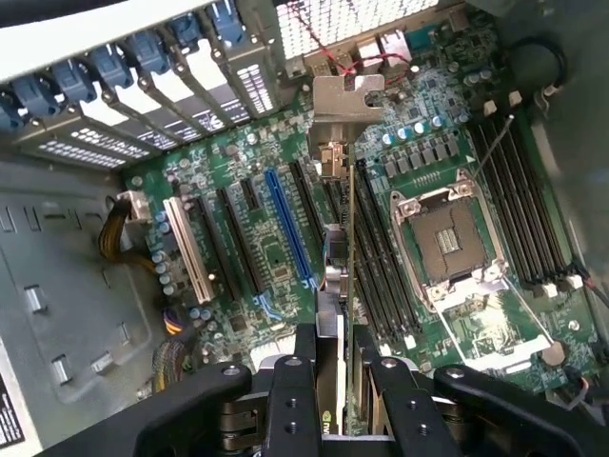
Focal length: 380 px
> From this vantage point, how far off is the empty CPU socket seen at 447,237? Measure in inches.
11.7in.
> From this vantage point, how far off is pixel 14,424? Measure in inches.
6.3in.
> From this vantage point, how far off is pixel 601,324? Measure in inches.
11.4in.
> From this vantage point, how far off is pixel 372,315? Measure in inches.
11.7in.
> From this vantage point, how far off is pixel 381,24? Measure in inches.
10.1in.
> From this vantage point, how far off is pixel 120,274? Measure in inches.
10.6in.
